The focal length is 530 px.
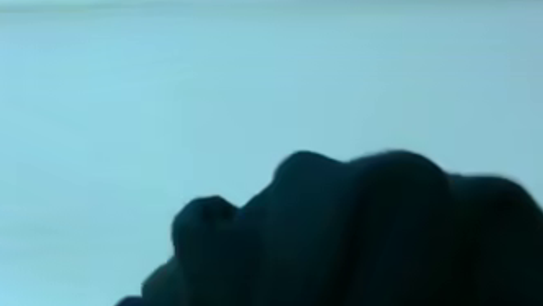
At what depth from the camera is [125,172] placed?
49.7cm

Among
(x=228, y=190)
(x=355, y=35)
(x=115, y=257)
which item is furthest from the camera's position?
(x=115, y=257)

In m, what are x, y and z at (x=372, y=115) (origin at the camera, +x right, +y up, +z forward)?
(0.089, 0.033, 0.468)

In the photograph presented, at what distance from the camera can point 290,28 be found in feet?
1.433

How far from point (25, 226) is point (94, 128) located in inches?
5.35

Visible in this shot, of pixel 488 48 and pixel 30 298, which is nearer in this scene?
pixel 488 48

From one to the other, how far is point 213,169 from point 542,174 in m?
0.311

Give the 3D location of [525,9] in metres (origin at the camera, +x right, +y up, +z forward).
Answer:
(0.206, 0.116, 0.427)

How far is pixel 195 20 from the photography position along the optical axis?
435 mm

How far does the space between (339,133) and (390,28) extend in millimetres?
100

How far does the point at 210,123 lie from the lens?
18.66 inches

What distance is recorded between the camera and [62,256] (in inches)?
21.39

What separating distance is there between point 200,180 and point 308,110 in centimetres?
12.2

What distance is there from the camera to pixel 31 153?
48.9 cm

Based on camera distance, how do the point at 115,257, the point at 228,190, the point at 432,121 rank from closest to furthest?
the point at 432,121
the point at 228,190
the point at 115,257

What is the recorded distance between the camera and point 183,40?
0.442 meters

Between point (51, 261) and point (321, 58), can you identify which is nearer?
point (321, 58)

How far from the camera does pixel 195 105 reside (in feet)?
1.529

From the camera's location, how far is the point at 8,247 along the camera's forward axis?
0.538 m

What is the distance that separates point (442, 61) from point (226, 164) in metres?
0.210

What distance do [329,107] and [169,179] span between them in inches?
6.42

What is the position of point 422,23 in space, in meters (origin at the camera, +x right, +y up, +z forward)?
(0.124, 0.105, 0.433)

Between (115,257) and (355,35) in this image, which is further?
(115,257)
